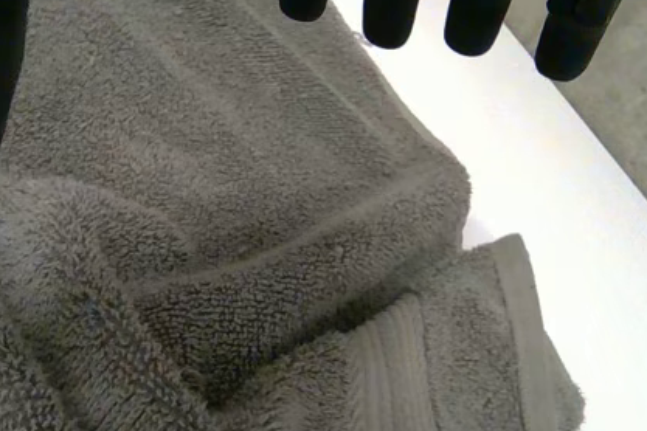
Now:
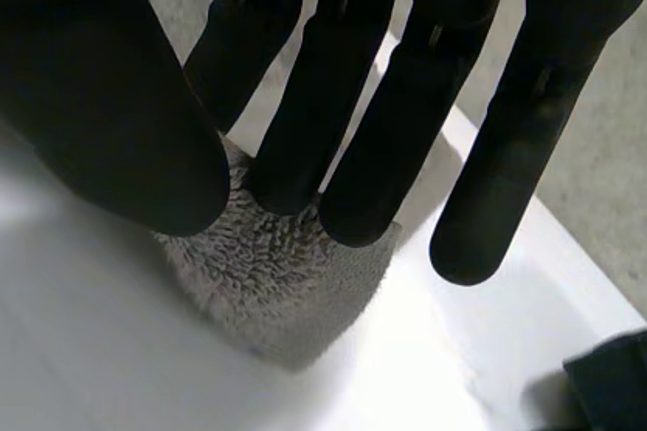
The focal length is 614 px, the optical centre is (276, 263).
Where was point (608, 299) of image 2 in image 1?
out of view
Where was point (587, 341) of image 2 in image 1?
out of view
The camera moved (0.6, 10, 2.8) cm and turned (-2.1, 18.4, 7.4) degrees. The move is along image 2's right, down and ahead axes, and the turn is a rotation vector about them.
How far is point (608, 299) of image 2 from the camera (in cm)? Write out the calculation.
Match in image 1: out of view, so can't triangulate
Estimated depth ≈ 53.5 cm
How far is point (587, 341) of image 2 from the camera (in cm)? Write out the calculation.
Match in image 1: out of view, so can't triangulate
Estimated depth ≈ 40.4 cm
